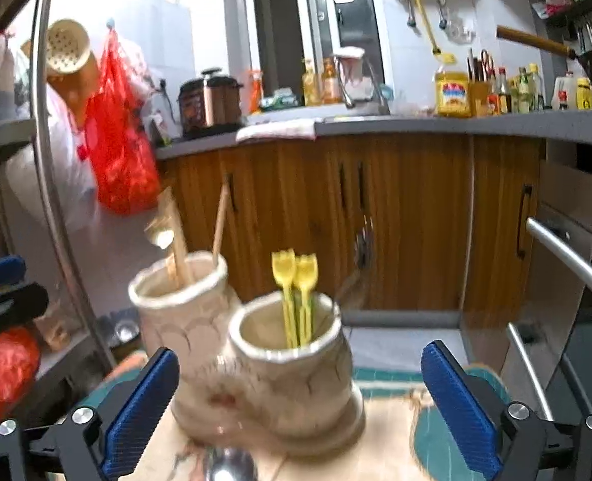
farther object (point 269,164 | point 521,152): Point 269,164
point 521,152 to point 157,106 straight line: 1321 millimetres
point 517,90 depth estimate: 893 millimetres
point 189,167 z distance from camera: 1143 millimetres
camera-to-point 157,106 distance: 1179 millimetres
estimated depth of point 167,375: 93 millimetres
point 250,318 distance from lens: 233 millimetres
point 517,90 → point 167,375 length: 1374 millimetres
